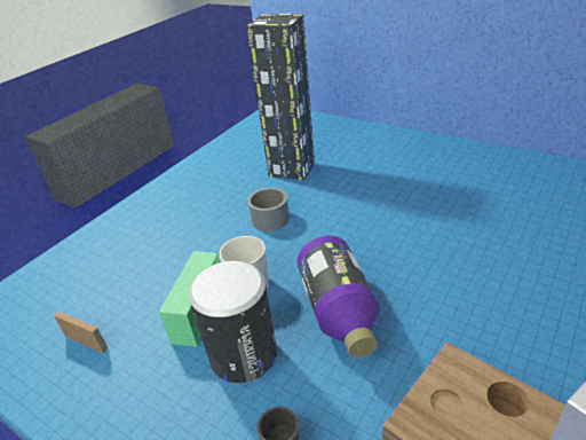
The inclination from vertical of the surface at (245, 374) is 0 deg.
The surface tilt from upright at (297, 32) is 1 deg.
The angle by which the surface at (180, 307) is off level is 2 deg.
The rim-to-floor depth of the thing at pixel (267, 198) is 0.032 m.
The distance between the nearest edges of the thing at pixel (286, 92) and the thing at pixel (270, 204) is 0.086 m.
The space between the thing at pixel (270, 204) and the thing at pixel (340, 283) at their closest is 0.119 m.
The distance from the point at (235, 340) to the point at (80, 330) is 0.202 m.
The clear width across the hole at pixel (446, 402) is 0.027 m.
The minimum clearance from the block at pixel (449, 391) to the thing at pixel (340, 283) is 0.053 m.
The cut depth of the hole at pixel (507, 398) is 0.026 m.
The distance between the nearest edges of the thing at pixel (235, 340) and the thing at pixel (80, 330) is 0.124 m.
